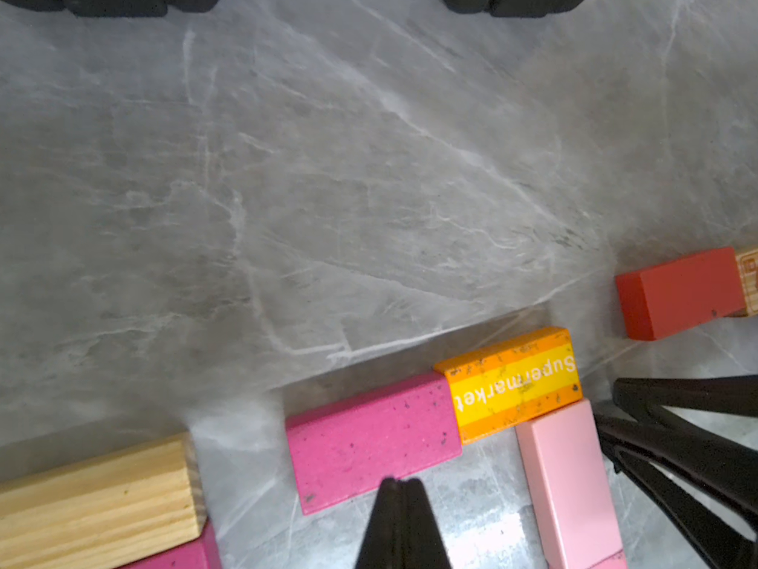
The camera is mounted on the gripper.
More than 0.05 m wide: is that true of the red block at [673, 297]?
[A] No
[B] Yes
[A] No
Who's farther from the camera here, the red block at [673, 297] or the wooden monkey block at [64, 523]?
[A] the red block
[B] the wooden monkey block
[A] the red block
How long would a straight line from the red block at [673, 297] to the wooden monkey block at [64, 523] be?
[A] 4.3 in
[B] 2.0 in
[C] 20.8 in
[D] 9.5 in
[D] 9.5 in
